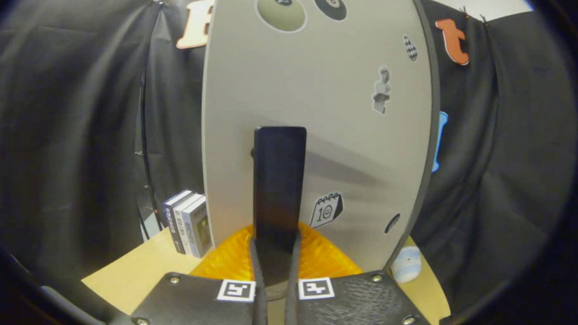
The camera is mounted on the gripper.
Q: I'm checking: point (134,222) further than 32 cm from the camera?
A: Yes.
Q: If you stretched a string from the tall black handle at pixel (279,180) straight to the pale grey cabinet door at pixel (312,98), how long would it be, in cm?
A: Around 7.2 cm, point to point.
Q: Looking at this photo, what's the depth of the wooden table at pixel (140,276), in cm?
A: Looks like 45.0 cm.
